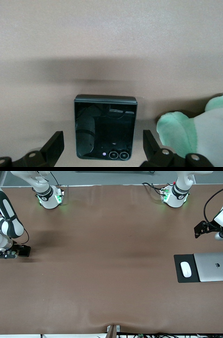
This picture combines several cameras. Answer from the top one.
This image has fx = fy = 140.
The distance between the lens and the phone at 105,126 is 16 centimeters.
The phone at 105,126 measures 7 centimeters across.
